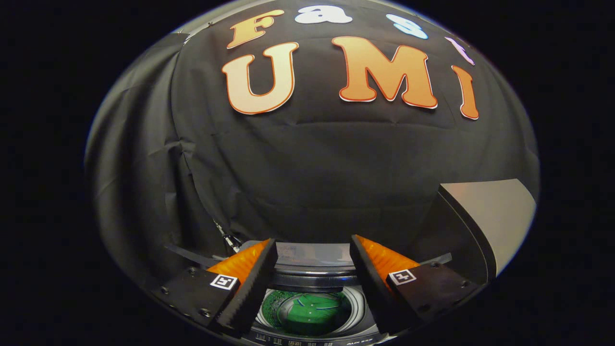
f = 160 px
### What's nearer the camera in this picture, the surface at (x=319, y=240) or the surface at (x=240, y=273)?
surface at (x=240, y=273)

### In this picture, how far from the camera is the surface at (x=338, y=168), in mm?
558

### What distance is there between the surface at (x=319, y=240) and the surface at (x=338, y=168), in mm?
452

### Of the surface at (x=202, y=186) and the surface at (x=424, y=158), is the latter farther from the camera? Write 1 for yes and 0 for no.
0

